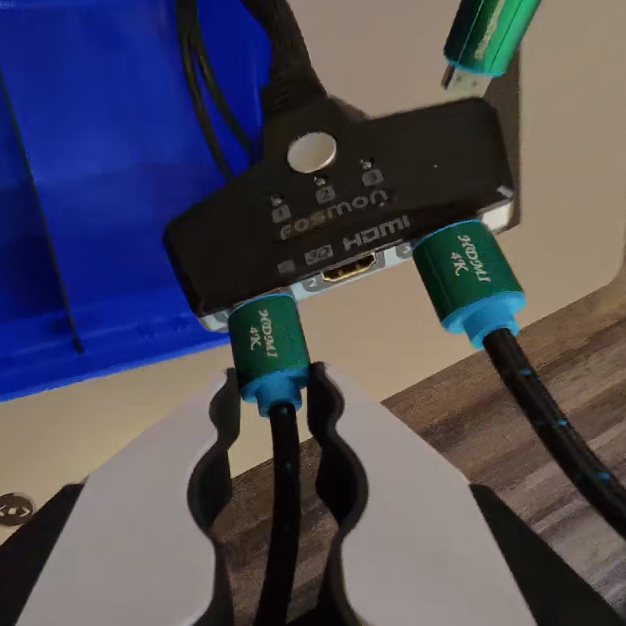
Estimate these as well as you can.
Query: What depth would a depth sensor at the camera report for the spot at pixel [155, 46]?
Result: 0.403 metres
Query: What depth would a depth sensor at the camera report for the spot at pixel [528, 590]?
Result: 0.071 metres
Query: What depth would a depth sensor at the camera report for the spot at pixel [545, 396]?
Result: 0.119 metres
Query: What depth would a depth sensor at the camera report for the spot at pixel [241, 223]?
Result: 0.168 metres
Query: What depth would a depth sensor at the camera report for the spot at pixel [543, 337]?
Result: 1.722 metres
